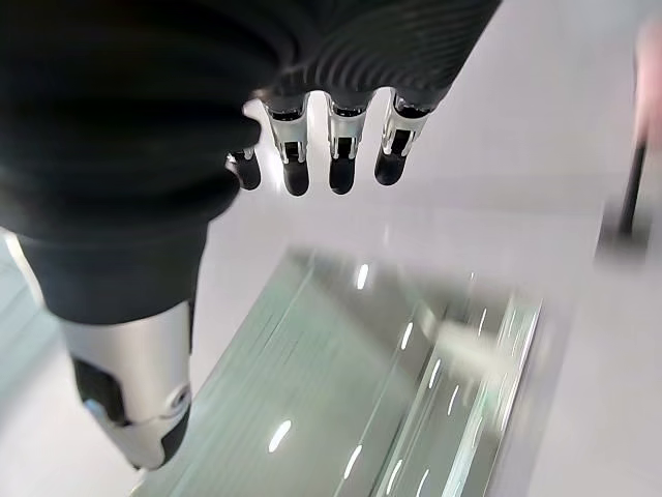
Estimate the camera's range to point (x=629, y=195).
529 mm.
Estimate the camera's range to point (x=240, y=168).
203 mm.
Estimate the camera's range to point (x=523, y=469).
470 mm.
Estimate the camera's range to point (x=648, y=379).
441 mm.
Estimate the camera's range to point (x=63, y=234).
55 mm.
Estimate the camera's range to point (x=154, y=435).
112 mm.
